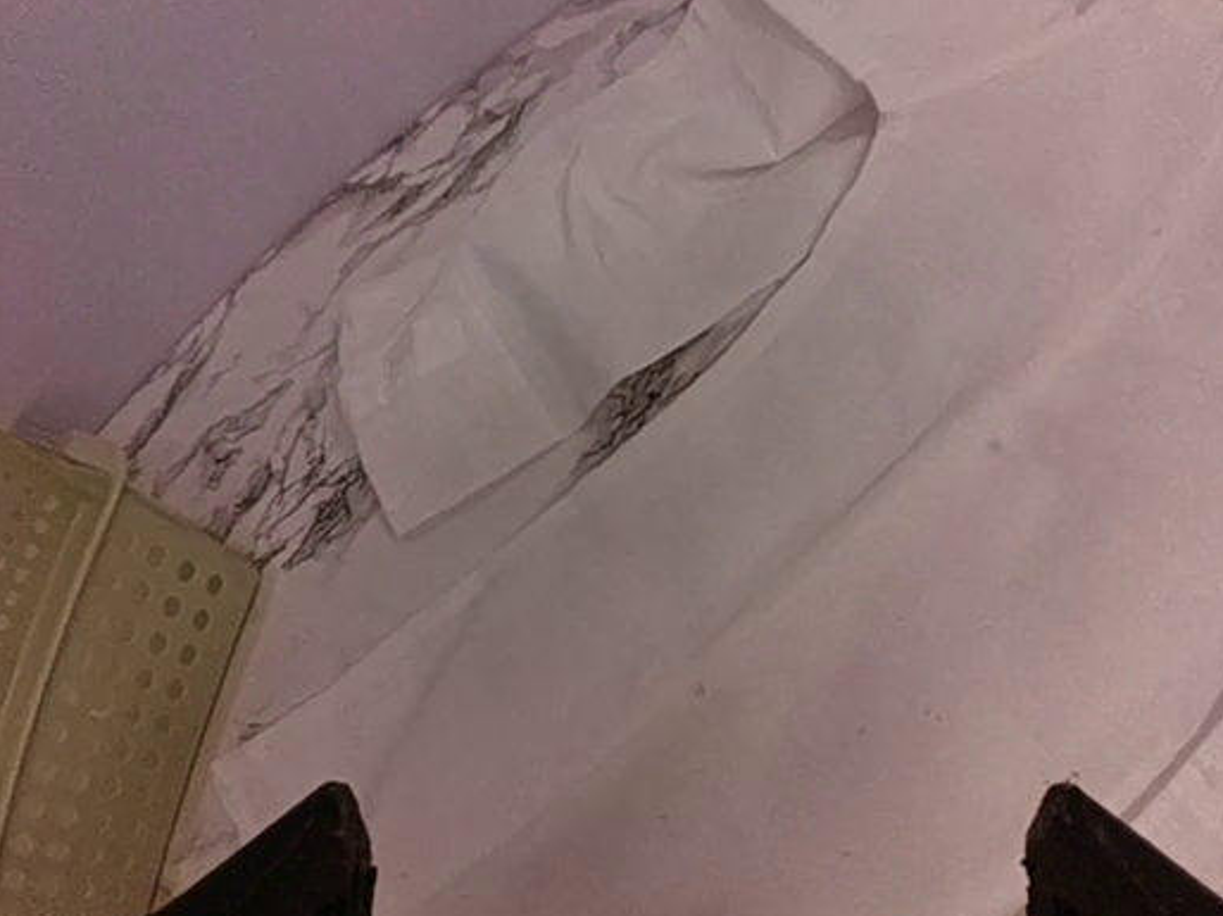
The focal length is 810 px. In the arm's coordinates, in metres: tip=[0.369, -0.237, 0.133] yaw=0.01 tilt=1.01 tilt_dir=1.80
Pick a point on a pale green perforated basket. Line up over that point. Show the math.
Pale green perforated basket: pixel (91, 610)
Spot straight below the gripper: (836, 852)
Error right in the picture ≈ -0.233 m
Error up in the picture ≈ 0.055 m
Picture right, in the arm's axes = (cos(yaw), sin(yaw)) = (cos(0.01), sin(0.01)) = (1.000, 0.010)
Picture up, in the arm's axes = (-sin(yaw), cos(yaw)) = (-0.010, 1.000)
Move = error right × picture right + error up × picture up = -0.233 × (1.000, 0.010) + 0.055 × (-0.010, 1.000) = (-0.234, 0.053) m
New position = tip + move = (0.369, -0.237) + (-0.234, 0.053) = (0.135, -0.184) m
Distance to move = √((-0.234)² + 0.053²) = 0.240 m
Lined up already (within 0.02 m)? 0.240 ≥ 0.02, so no
